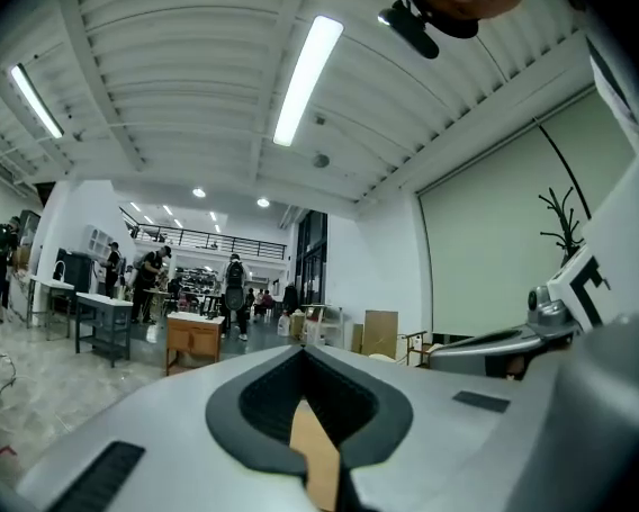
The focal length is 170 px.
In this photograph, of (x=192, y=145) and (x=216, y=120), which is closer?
(x=216, y=120)

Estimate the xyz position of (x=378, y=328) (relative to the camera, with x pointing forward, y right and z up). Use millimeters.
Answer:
(2284, 858, -1021)

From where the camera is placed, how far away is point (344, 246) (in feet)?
11.66

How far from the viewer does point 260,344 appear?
2517 mm

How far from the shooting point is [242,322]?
2766 mm

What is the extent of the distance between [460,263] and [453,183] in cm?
99.5

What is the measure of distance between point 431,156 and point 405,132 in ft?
1.38

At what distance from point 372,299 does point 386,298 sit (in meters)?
0.28

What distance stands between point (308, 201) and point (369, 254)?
52.64 inches

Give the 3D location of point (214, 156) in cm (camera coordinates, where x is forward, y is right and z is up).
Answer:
(197.4, -145.6, 143.2)

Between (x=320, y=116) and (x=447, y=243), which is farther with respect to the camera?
(x=447, y=243)

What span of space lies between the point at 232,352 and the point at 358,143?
3.16 meters

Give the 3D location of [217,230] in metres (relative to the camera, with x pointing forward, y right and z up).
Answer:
(4.501, -2.985, 0.793)

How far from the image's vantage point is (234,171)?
228.5 cm

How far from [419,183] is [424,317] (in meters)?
1.76

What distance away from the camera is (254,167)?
206.2 centimetres

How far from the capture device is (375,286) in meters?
2.57

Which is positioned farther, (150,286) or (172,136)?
(150,286)

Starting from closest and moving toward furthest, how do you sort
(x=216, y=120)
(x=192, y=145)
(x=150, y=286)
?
(x=216, y=120)
(x=192, y=145)
(x=150, y=286)

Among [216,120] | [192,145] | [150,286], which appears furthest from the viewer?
[150,286]

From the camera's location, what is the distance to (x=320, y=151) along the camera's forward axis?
2042 mm

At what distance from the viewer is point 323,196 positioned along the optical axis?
293.7 cm

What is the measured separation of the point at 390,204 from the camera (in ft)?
8.28
